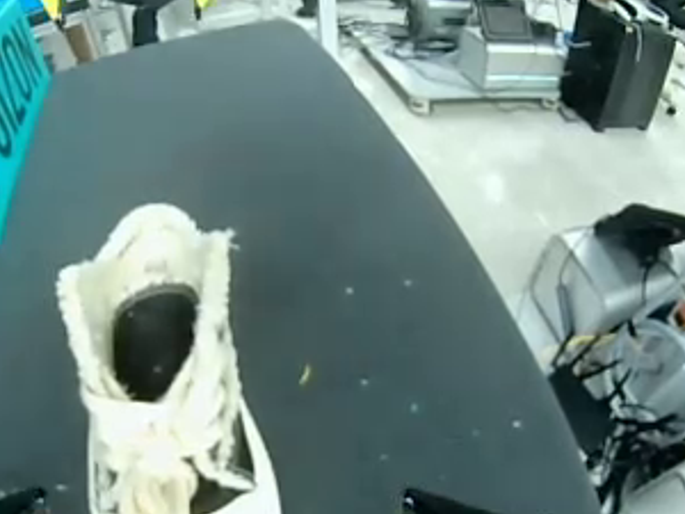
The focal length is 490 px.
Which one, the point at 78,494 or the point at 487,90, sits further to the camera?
the point at 487,90

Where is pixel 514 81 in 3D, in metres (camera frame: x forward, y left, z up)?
(1.892, -0.767, 0.757)

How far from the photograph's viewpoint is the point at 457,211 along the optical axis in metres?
1.502

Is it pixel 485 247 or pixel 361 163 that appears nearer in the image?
pixel 361 163

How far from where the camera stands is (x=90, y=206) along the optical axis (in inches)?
15.70

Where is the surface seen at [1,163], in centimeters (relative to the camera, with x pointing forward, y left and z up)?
(39.9, 33.8, 11.1)

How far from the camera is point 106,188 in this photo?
0.417 metres

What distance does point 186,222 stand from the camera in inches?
12.28

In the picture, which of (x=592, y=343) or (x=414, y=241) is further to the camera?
(x=592, y=343)

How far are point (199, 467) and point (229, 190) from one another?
0.273 meters

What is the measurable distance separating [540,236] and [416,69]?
0.953m

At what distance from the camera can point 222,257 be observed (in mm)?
218

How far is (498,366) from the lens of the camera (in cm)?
30.1

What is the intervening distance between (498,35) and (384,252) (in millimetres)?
1807

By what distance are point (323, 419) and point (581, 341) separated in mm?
889

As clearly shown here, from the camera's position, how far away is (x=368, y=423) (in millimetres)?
271

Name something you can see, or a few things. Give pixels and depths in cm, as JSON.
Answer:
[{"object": "shoe", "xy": [163, 432], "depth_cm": 17.9}]

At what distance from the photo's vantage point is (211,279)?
0.694 feet
